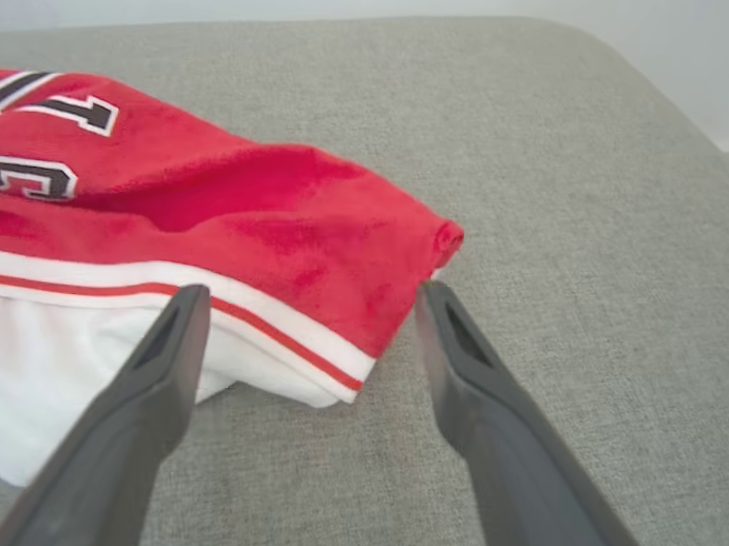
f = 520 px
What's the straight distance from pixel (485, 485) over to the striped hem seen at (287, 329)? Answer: ~9.6 cm
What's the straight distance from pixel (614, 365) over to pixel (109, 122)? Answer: ~22.1 cm
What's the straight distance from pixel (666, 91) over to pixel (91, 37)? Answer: ~69.1 cm
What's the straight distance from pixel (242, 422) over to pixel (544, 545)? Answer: ~13.6 cm
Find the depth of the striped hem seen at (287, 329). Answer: About 16.2 cm from the camera.
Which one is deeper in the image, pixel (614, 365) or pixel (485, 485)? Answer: Pixel (614, 365) lies farther out.
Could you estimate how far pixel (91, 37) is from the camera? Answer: 34.9 cm.
